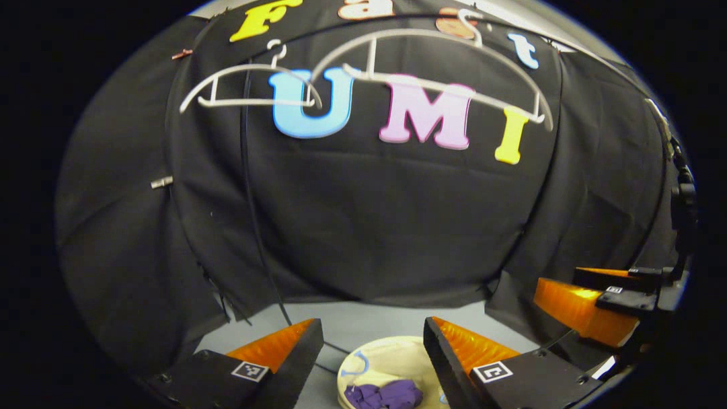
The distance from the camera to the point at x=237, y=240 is 862 mm.
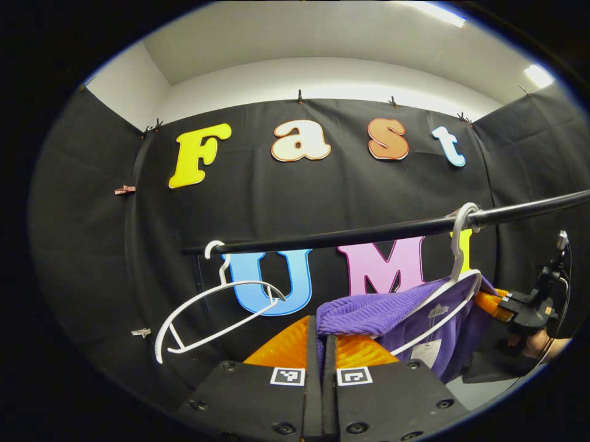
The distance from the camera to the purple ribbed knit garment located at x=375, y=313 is 110 mm.
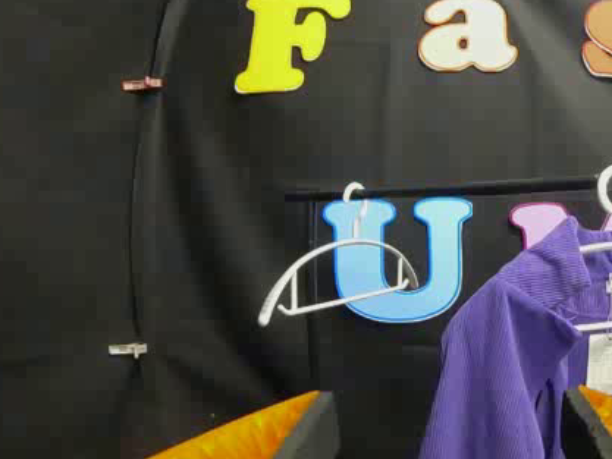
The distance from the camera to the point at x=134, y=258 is 1129 mm.
